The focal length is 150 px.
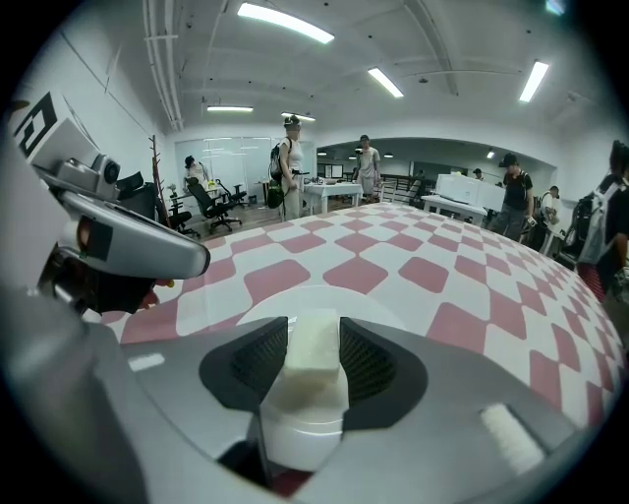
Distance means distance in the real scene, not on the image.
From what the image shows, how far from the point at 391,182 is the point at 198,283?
504.7cm

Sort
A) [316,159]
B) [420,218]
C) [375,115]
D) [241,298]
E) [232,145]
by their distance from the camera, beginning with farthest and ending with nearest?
[316,159]
[232,145]
[375,115]
[420,218]
[241,298]

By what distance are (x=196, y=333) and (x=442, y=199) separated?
1.753m

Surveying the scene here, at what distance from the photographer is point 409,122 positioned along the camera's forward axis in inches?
109.15

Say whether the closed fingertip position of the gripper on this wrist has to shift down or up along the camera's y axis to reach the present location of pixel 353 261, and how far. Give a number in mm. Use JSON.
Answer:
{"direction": "up", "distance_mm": 31}

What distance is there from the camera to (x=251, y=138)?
393.0cm

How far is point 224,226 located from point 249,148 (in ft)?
9.872

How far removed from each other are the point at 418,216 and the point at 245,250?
1.887 ft

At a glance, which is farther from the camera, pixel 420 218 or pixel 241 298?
pixel 420 218

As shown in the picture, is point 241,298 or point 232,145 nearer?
point 241,298

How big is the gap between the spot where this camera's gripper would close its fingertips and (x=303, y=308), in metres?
0.036

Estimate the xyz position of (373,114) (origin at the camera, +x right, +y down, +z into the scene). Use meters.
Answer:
(1.693, -3.789, 3.254)

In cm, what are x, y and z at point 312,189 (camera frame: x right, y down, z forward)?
(-3.3, -73.8, 182.4)

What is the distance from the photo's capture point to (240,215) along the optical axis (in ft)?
11.993

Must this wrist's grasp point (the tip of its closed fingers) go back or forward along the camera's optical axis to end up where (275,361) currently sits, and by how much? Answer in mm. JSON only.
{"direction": "back", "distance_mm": 19}

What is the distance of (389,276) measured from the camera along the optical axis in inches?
7.63

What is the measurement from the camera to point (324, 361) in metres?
0.090

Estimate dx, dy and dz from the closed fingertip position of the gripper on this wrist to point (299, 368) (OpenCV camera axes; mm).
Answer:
(-4, 30, -21)

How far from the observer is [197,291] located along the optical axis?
6.40 inches

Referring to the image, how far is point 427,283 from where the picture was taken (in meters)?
0.173

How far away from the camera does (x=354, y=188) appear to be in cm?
193.3

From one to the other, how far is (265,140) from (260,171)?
1082mm

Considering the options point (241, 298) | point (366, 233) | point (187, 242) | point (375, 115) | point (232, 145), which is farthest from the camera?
point (232, 145)

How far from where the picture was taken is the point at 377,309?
0.434 ft

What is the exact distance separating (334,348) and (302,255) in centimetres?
16.7

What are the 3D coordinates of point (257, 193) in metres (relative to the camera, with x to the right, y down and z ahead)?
(-1.946, -1.829, 4.704)

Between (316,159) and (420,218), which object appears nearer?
(420,218)
